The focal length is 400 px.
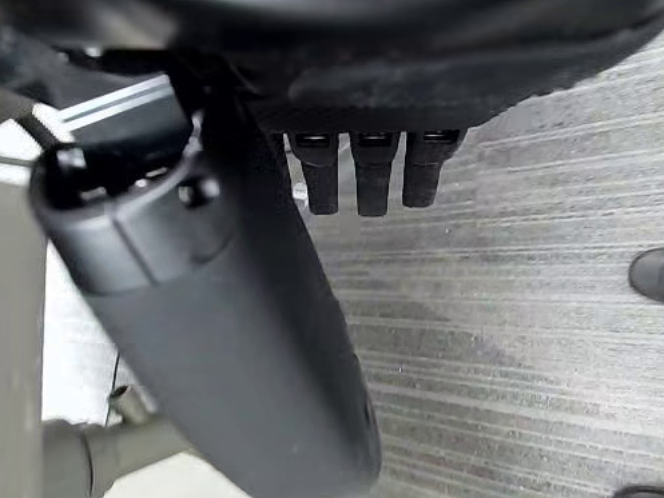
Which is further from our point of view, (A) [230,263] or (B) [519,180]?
(B) [519,180]

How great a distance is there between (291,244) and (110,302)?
2.5cm

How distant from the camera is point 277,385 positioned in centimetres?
6.2

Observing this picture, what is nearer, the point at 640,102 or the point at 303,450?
the point at 303,450

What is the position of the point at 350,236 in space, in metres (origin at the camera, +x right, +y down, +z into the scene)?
(0.032, -0.020, 0.709)

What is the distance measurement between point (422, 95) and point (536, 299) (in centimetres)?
56.0

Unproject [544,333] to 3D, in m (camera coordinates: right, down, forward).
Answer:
(0.287, 0.115, 0.538)

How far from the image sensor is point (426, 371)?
0.628 m

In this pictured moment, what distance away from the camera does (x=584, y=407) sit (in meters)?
0.511

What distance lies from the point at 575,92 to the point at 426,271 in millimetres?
319

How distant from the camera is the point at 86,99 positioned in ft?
0.168

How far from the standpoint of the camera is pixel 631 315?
485 millimetres

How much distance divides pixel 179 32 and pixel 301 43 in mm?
13

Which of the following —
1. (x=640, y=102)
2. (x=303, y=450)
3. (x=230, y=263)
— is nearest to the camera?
(x=230, y=263)

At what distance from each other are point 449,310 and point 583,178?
0.845ft

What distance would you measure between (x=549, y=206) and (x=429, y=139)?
49.1cm

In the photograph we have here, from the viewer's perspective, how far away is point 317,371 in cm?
6.5

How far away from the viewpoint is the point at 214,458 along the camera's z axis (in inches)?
2.88

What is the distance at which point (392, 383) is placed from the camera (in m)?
0.660

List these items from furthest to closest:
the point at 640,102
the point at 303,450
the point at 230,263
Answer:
the point at 640,102 > the point at 303,450 > the point at 230,263

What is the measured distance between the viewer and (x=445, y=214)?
0.615 metres

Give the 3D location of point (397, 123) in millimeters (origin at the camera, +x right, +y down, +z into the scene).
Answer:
(16, -30, 97)

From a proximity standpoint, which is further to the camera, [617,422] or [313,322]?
[617,422]
